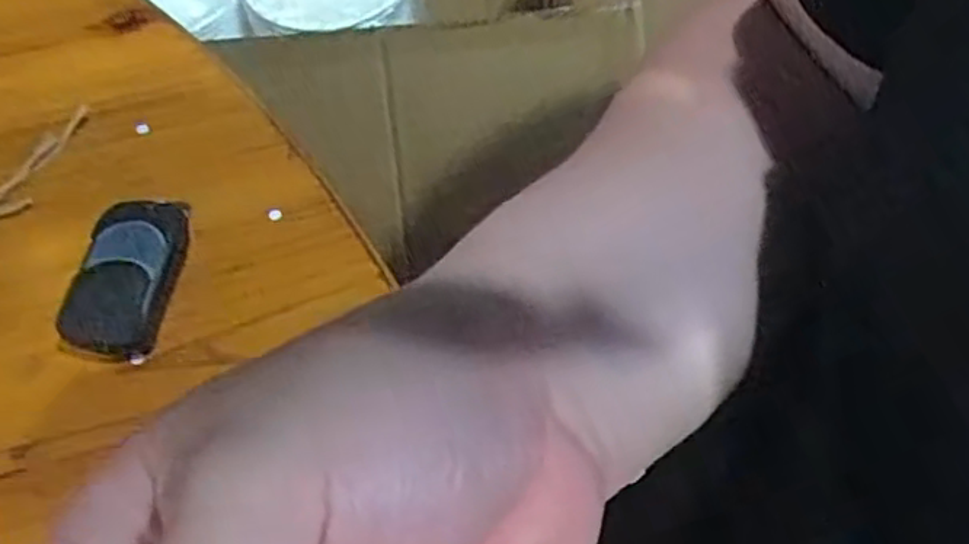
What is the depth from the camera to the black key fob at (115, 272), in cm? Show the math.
Edges: (152, 200), (97, 355)
Actual size parallel to the image plane ≈ 6.2 cm
Size in the image = √((152 - 97)² + (355 - 200)²) = 164 px
Focal length ≈ 910 px
Depth = focal length · actual size / size in the image = 910 · 6.2 / 164 = 34.4 cm
